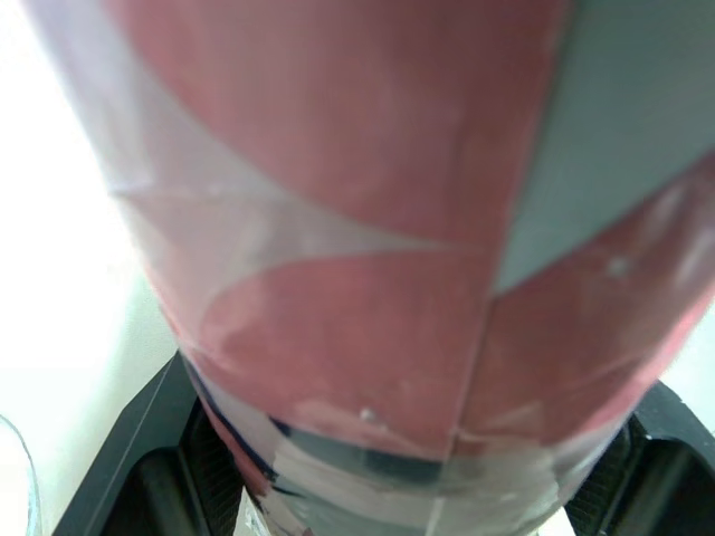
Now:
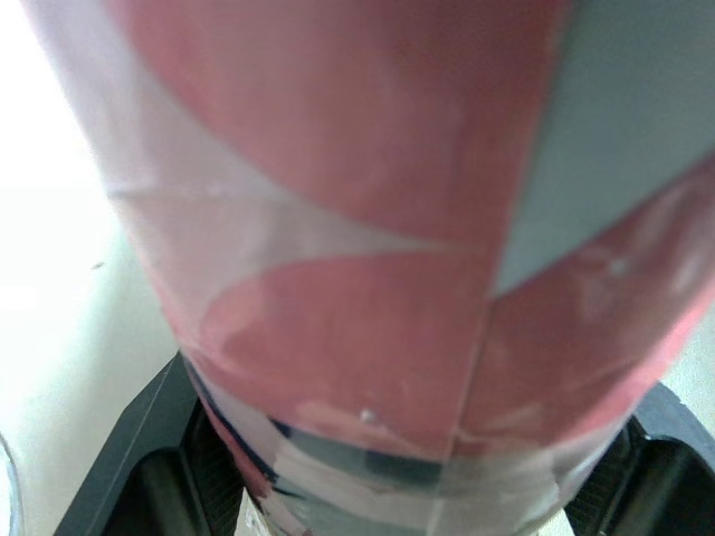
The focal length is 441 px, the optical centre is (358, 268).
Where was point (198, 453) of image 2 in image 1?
on the gripper
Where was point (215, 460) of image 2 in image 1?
on the gripper
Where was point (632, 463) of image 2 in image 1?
on the gripper
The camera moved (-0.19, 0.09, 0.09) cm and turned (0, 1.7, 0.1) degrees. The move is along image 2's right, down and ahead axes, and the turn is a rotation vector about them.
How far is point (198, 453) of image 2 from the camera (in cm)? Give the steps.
Match in image 1: it moves with the camera, so can't triangulate
Depth by eye ≈ 6.4 cm
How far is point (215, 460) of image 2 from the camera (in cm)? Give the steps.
Match in image 1: it moves with the camera, so can't triangulate
Depth by eye ≈ 6.8 cm
